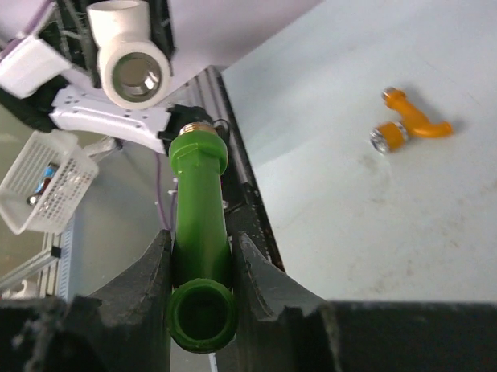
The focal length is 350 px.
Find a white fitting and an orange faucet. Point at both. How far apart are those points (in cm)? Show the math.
White fitting: pixel (119, 16), depth ≈ 18.6 cm
Orange faucet: pixel (392, 134), depth ≈ 44.6 cm
Gap in the image plane ≈ 28.8 cm
Depth gap = 44.6 - 18.6 = 26.0 cm
Distance = √(gap in the image plane² + depth gap²) = √(28.8² + 26.0²) = 38.8 cm
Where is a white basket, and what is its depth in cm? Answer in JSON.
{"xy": [53, 148], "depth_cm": 103.5}
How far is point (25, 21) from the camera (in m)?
0.680
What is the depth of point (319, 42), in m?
0.649
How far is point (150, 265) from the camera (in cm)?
10.1
